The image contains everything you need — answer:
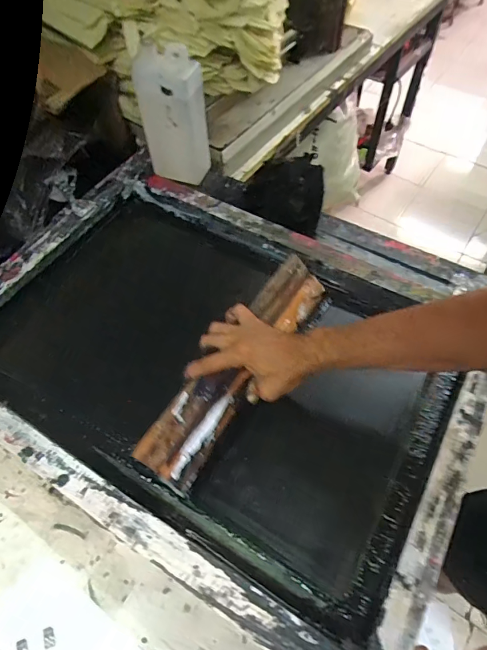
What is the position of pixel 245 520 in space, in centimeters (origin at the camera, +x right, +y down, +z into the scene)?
(0.2, 22.0, 45.6)

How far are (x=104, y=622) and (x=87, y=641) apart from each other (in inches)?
0.81

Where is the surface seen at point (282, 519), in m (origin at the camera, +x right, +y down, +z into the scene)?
(0.044, 0.221, 0.459)

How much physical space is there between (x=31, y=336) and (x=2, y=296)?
0.068 meters

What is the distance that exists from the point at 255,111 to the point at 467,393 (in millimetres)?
721

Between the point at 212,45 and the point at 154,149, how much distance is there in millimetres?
209

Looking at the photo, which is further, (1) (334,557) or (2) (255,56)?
(2) (255,56)

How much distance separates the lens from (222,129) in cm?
81.9

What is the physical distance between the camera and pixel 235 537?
0.445 m

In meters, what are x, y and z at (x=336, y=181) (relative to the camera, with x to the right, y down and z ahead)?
(0.289, -0.447, 1.259)

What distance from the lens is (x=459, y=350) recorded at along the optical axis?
15.06 inches

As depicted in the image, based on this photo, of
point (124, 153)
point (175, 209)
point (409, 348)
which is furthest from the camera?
point (124, 153)

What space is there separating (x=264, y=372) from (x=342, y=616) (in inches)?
9.96

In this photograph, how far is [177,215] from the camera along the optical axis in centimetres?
69.3

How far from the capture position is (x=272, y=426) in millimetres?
518

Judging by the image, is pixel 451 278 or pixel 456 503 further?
pixel 451 278

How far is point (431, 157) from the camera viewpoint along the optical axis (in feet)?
6.865

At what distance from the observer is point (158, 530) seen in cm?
41.4

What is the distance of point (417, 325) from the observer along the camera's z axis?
0.400m

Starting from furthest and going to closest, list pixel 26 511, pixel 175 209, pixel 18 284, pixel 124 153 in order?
pixel 124 153 → pixel 175 209 → pixel 18 284 → pixel 26 511

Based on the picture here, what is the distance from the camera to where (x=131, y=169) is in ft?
2.312

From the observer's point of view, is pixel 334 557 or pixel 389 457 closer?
pixel 334 557

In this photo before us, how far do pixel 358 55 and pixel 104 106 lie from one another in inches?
25.96
